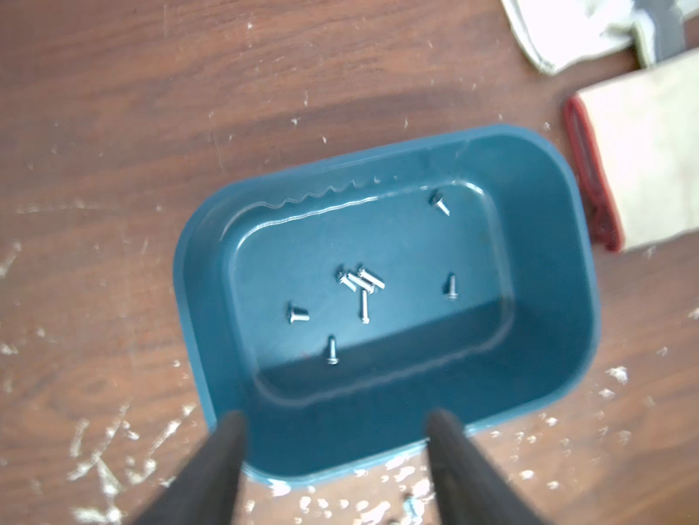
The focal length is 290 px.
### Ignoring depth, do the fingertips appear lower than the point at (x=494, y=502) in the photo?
no

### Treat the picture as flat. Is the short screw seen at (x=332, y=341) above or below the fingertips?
above

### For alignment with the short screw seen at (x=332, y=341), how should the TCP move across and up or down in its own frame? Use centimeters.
0.1 cm right / 6.8 cm down

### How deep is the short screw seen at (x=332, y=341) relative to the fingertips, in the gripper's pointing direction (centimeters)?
11.4 cm

